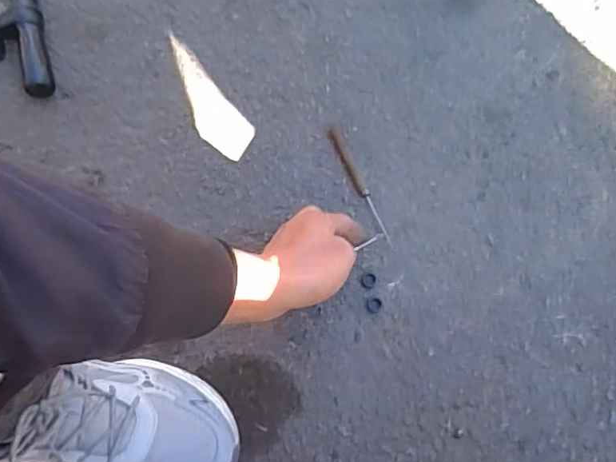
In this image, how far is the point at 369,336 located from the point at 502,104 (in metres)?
0.30

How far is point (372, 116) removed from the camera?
0.62 meters

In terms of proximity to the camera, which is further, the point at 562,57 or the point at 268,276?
the point at 562,57

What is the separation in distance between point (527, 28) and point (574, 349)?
0.37 m

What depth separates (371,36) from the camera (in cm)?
65.6

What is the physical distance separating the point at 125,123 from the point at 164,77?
0.07 meters

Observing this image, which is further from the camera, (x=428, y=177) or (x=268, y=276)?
(x=428, y=177)

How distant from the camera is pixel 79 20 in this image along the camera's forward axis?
0.69 meters

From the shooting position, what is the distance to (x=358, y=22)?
0.66 meters

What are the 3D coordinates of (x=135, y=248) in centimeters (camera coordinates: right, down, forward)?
(-9.2, 1.0, 30.0)

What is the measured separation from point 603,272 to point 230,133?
0.42 m

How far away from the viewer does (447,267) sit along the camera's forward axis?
0.57 meters

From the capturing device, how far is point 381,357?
54.8cm

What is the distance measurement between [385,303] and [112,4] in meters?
0.49

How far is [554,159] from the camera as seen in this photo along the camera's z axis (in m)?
0.59

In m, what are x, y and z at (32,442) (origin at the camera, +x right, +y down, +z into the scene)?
(-0.211, 0.162, 0.437)

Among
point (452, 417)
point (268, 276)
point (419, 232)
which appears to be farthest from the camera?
point (419, 232)

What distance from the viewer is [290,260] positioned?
0.43m

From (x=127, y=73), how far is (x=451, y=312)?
45.8 centimetres

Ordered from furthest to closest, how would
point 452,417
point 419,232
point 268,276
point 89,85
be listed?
point 89,85
point 419,232
point 452,417
point 268,276

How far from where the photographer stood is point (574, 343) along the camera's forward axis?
53.5 cm

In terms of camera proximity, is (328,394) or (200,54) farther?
(200,54)

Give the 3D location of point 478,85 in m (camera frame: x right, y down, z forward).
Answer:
(0.197, -0.167, 0.622)
